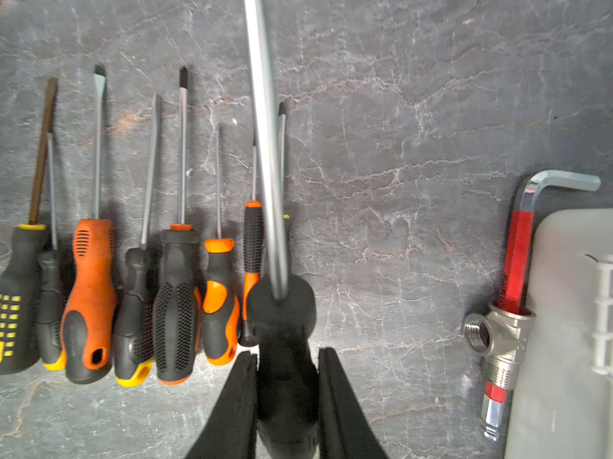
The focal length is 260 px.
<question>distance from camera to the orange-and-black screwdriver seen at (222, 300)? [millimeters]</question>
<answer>Approx. 172mm</answer>
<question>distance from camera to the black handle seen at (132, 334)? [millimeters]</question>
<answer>Approx. 169mm</answer>
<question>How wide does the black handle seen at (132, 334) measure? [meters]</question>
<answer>Approx. 0.022m</answer>
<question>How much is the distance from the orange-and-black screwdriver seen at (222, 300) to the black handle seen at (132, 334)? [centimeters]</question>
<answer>Approx. 6.1cm</answer>
